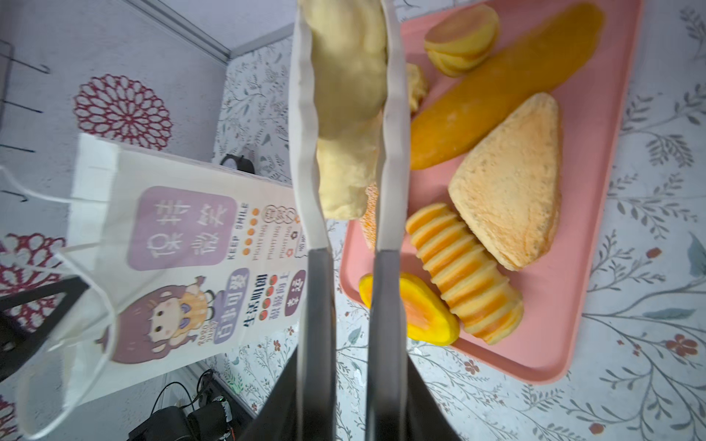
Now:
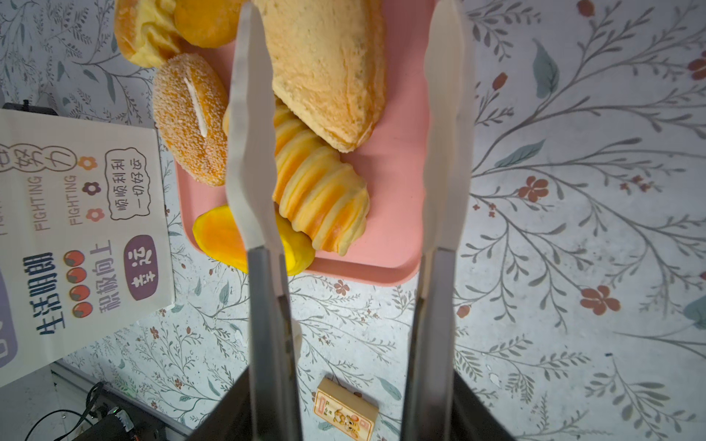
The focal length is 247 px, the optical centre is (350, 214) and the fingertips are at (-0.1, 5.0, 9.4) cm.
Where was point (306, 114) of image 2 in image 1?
[485, 238]
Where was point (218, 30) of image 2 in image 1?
[436, 155]
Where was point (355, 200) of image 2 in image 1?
[515, 308]
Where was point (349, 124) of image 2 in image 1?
[523, 255]
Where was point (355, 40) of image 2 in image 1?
[542, 206]
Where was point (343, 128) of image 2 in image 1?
[516, 256]
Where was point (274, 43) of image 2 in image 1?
[474, 189]
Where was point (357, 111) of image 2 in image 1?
[531, 249]
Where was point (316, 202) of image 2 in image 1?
[483, 301]
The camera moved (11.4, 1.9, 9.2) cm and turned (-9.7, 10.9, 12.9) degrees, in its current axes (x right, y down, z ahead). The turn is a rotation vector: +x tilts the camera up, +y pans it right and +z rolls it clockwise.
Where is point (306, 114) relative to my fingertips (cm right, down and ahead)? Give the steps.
Match in image 1: (485, 238)
Lens distortion: small
Without the rotation = (485, 238) rotated by (9.7, -10.9, -12.9) degrees = (427, 173)
Shift in x = 427 - 306 = 121 px
Pixels from centre = 427 - 350 = 77 px
Depth = (focal length * move right - pixels from centre * move ahead) / shift = (247 * 11.4 - 77 * 9.2) / 121 = (2815.8 - 708.4) / 121 = 2107.4 / 121 = 17.4 cm
Right of the camera: about -3.1 cm
Down from the camera: about -6.6 cm
Offset = (right, down, depth) - fingertips = (-3.1, -6.6, 17.4) - (-0.1, 5.0, 9.4) = (-3.0, -11.6, 8.0) cm
Between the fingers? no
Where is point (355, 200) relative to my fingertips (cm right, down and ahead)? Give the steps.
Match in image 1: (515, 308)
Lens distortion: small
Without the rotation = (515, 308) rotated by (9.7, -10.9, -12.9) degrees = (460, 227)
Shift in x = 460 - 355 = 105 px
Pixels from centre = 460 - 350 = 110 px
Depth = (focal length * move right - pixels from centre * move ahead) / shift = (247 * 11.4 - 110 * 9.2) / 105 = (2815.8 - 1012) / 105 = 1803.8 / 105 = 17.2 cm
Right of the camera = (x - centre x) * depth / focal length = (355 - 350) * 17.2 / 247 = 0.3 cm
Down from the camera = (y - centre y) * depth / focal length = (200 - 214) * 17.2 / 247 = -1.0 cm
Offset = (right, down, depth) - fingertips = (0.3, -1.0, 17.2) - (-0.1, 5.0, 9.4) = (0.4, -6.0, 7.8) cm
Between the fingers? no
